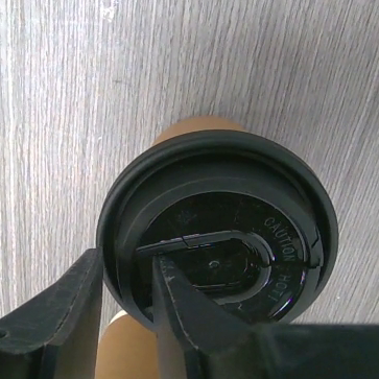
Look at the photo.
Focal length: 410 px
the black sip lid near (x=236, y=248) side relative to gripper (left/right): right
